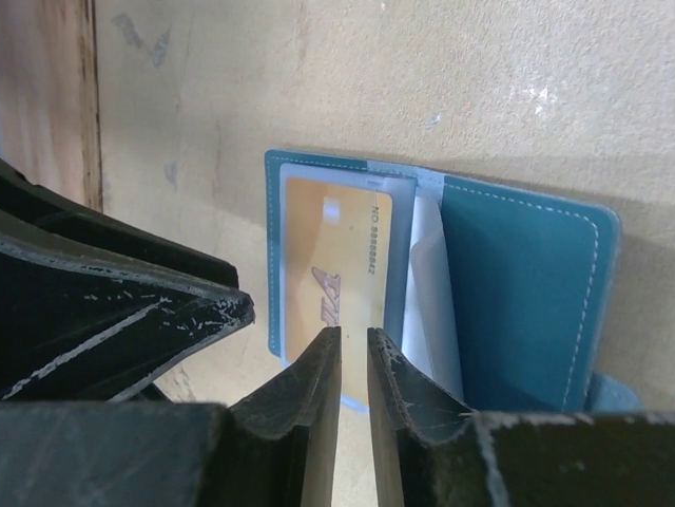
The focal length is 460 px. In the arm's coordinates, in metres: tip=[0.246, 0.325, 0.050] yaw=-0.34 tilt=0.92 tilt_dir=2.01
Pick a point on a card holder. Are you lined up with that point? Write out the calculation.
Card holder: at (531, 242)
Spot straight below the gripper: (396, 322)
Error right in the picture: about 0.042 m
Error up in the picture: about 0.033 m
Picture right, in the arm's axes = (cos(yaw), sin(yaw)) = (cos(-0.34), sin(-0.34)) = (0.943, -0.333)
Picture up, in the arm's axes = (-sin(yaw), cos(yaw)) = (0.333, 0.943)
Move = error right * picture right + error up * picture up = 0.042 * (0.943, -0.333) + 0.033 * (0.333, 0.943) = (0.051, 0.017) m
New position = tip + move = (0.246, 0.325) + (0.051, 0.017) = (0.297, 0.342) m
Length of the move = sqrt(0.051^2 + 0.017^2) = 0.054 m
Lined up (within 0.02 m)? 0.054 >= 0.02, so no
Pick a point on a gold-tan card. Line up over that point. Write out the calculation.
Gold-tan card: at (338, 216)
Spot straight below the gripper: (396, 322)
Error right in the picture: about -0.026 m
Error up in the picture: about 0.037 m
Picture right, in the arm's axes = (cos(yaw), sin(yaw)) = (cos(-0.34), sin(-0.34)) = (0.943, -0.333)
Picture up, in the arm's axes = (-sin(yaw), cos(yaw)) = (0.333, 0.943)
Move = error right * picture right + error up * picture up = -0.026 * (0.943, -0.333) + 0.037 * (0.333, 0.943) = (-0.012, 0.044) m
New position = tip + move = (0.246, 0.325) + (-0.012, 0.044) = (0.234, 0.369) m
Length of the move = sqrt((-0.012)^2 + 0.044^2) = 0.046 m
Lined up to begin with (within 0.02 m)? 0.046 >= 0.02, so no
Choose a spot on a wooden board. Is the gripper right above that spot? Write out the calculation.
Wooden board: at (40, 31)
Spot straight below the gripper: (396, 322)
Error right in the picture: about -0.335 m
Error up in the picture: about 0.154 m
Picture right, in the arm's axes = (cos(yaw), sin(yaw)) = (cos(-0.34), sin(-0.34)) = (0.943, -0.333)
Picture up, in the arm's axes = (-sin(yaw), cos(yaw)) = (0.333, 0.943)
Move = error right * picture right + error up * picture up = -0.335 * (0.943, -0.333) + 0.154 * (0.333, 0.943) = (-0.265, 0.257) m
New position = tip + move = (0.246, 0.325) + (-0.265, 0.257) = (-0.019, 0.582) m
Length of the move = sqrt((-0.265)^2 + 0.257^2) = 0.369 m
Lined up (within 0.02 m)? 0.369 >= 0.02, so no
